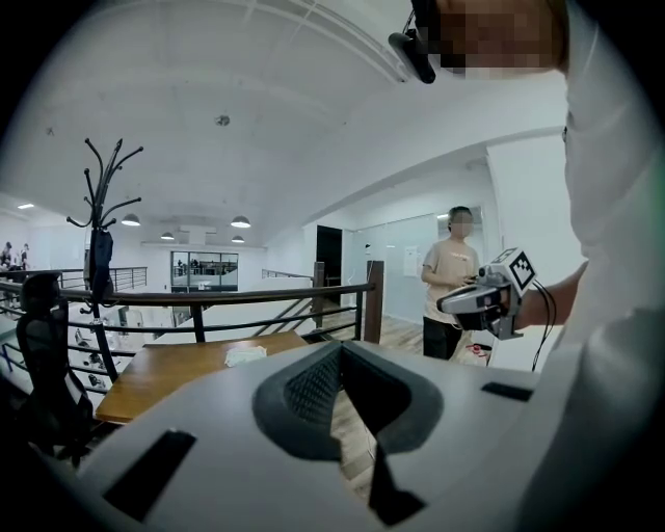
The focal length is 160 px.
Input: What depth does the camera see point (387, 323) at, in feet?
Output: Approx. 10.6 feet.
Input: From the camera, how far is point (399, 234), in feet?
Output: Approx. 11.8 feet.
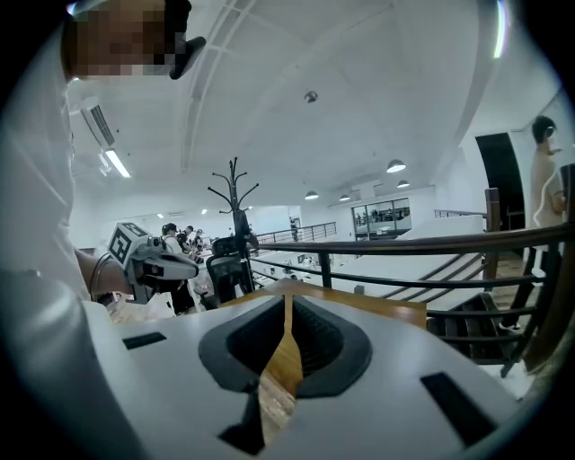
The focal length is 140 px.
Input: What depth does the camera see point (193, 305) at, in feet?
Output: Approx. 6.4 feet.
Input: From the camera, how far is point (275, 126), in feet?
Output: Approx. 9.0 feet.
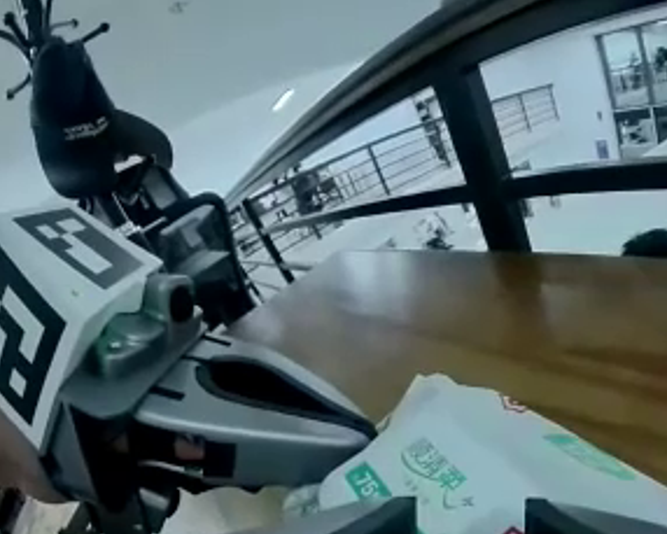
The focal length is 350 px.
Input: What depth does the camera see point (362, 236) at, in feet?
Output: Approx. 16.0 feet.
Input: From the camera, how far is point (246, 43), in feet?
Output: Approx. 12.8 feet.
